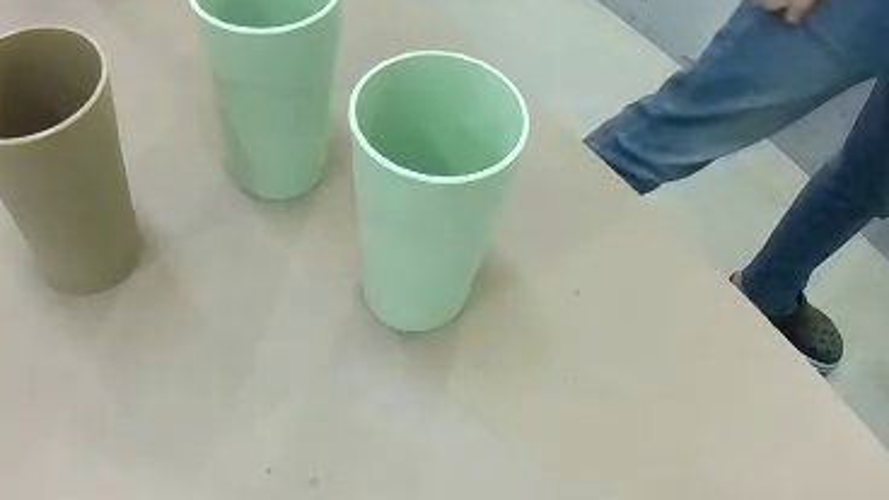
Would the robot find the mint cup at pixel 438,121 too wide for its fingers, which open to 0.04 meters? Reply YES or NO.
YES
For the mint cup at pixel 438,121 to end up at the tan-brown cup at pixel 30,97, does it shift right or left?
left
